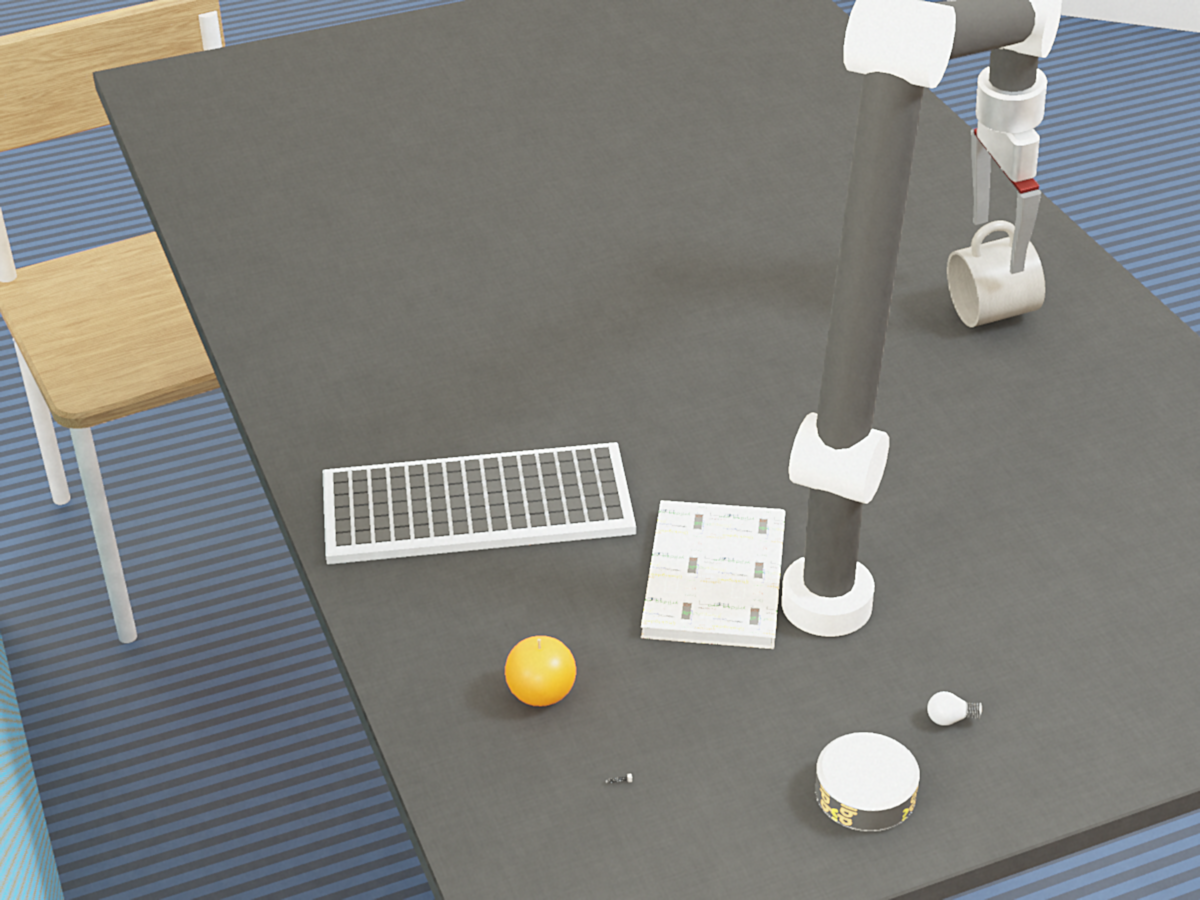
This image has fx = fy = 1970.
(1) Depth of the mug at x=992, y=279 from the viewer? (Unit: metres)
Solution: About 2.14 metres.
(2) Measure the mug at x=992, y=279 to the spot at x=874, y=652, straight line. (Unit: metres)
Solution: 0.53 metres or so.
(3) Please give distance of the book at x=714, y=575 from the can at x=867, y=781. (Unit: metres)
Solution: About 0.30 metres apart.
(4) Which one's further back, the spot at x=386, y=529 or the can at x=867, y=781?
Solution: My answer is the spot at x=386, y=529.
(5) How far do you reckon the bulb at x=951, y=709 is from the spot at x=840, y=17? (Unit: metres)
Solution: It's about 1.35 metres.
